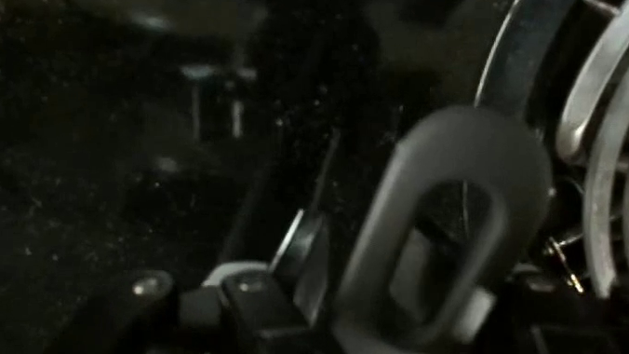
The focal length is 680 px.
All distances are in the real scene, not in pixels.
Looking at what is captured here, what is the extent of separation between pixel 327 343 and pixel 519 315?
1.48 inches

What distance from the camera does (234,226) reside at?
221 mm

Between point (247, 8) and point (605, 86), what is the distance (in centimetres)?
10.4

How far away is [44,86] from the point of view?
0.202 m

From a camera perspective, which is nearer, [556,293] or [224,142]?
[556,293]

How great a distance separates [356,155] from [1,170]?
11.3cm

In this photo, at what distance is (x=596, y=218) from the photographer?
0.706ft

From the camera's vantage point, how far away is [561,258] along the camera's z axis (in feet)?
0.759

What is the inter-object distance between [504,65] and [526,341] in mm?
120

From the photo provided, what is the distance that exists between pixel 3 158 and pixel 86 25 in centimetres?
5.1

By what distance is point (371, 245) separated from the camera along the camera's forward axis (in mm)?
132

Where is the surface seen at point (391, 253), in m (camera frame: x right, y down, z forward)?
(0.014, 0.015, 0.133)

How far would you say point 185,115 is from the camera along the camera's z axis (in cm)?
20.8

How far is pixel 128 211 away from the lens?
216mm

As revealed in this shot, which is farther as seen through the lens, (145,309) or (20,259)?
(20,259)

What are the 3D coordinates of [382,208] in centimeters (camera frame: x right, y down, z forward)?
(1.3, 0.6, 13.4)

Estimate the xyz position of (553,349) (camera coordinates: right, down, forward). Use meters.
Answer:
(0.034, 0.025, 0.102)

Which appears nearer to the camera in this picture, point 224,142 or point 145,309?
point 145,309

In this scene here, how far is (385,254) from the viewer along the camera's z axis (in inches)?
5.21

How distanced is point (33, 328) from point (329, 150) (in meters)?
0.119

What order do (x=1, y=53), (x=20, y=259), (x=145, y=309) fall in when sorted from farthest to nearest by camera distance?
(x=20, y=259) → (x=1, y=53) → (x=145, y=309)

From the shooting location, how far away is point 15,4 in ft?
0.637

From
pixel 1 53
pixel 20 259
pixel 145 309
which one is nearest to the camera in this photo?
pixel 145 309
